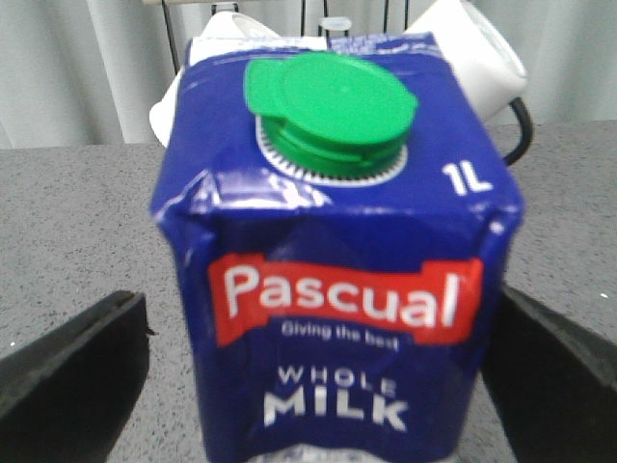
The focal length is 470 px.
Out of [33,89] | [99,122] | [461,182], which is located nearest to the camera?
[461,182]

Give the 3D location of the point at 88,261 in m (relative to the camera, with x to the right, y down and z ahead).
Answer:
(-0.168, 0.039, 0.361)

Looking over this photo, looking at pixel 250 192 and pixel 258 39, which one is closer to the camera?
pixel 250 192

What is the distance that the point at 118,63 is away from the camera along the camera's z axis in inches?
18.58

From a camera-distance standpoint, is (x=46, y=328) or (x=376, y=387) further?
(x=46, y=328)

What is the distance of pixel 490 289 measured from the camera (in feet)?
0.314

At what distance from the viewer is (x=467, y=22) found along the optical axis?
295mm

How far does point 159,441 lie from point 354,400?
0.174m

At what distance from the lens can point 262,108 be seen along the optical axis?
8.9 centimetres

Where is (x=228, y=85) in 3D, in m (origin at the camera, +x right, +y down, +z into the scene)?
(-0.019, -0.029, 0.111)

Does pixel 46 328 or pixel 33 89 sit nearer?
pixel 46 328

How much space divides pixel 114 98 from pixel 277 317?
0.462 meters

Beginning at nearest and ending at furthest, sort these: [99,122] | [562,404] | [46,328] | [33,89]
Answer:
[562,404] < [46,328] < [33,89] < [99,122]

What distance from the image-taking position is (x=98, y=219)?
1.328 ft

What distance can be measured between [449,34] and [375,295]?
24.9 centimetres

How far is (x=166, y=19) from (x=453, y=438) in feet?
1.489

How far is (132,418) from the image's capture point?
0.844 feet

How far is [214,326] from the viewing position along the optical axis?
0.099m

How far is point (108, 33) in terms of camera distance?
0.452 m

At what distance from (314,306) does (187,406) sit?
197 mm

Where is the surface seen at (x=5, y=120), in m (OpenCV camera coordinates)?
(-0.314, -0.093, 0.493)

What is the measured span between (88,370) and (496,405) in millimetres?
75

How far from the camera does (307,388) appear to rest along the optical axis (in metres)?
0.114
